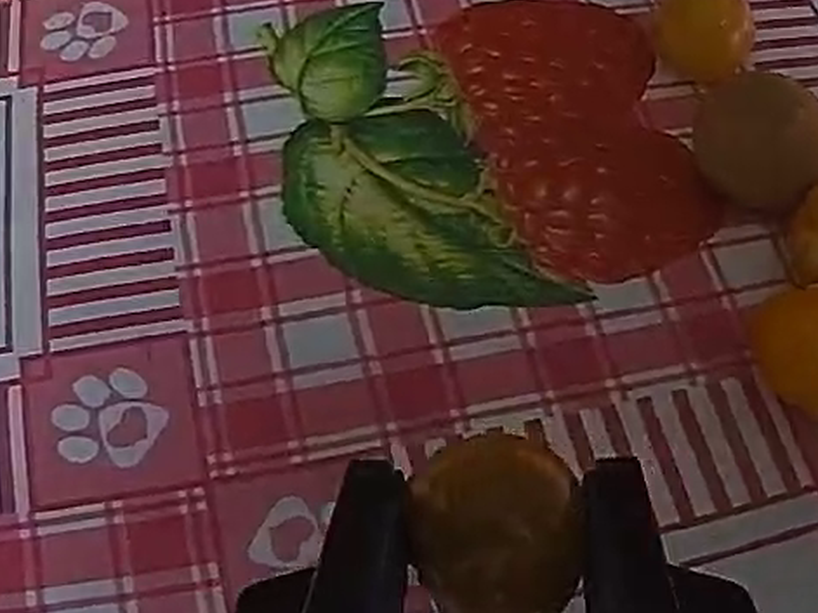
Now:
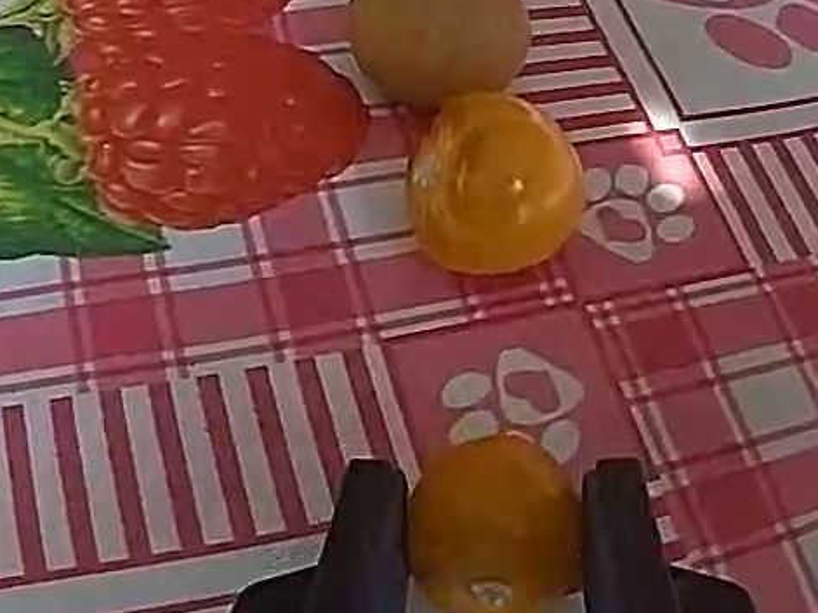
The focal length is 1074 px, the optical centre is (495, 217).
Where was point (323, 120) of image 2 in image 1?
[692, 193]
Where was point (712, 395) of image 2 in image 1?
out of view
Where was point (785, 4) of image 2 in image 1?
out of view
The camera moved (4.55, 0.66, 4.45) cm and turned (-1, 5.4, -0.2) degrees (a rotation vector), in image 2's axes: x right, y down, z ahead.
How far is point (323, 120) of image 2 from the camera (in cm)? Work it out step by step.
In image 1: (692, 193)
Lens distortion: small
With the camera's turn undone = (692, 193) rotated by (1, -5.4, 0.2) degrees = (589, 175)
Shift in x = 589 - 323 = 266 px
Pixels from centre = 589 - 495 = 94 px
Depth = (focal length * move right - pixels from centre * move ahead) / shift = (1074 * 4.55 - 94 * 4.45) / 266 = (4886.7 - 418.3) / 266 = 4468.4 / 266 = 16.8 cm
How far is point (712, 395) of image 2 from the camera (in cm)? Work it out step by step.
In image 1: out of view, so can't triangulate
Estimated depth ~ 14.8 cm
